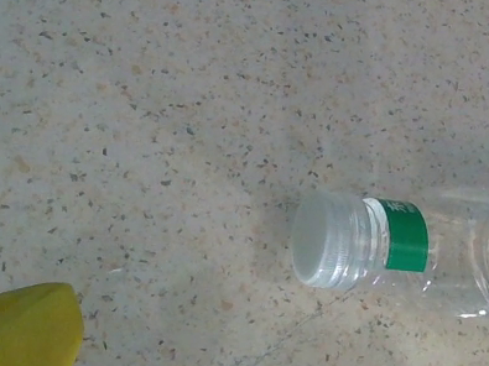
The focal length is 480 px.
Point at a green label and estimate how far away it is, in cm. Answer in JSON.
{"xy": [406, 255], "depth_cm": 19.6}
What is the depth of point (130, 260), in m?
0.198
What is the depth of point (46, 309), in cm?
8.4
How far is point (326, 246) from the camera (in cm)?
18.6
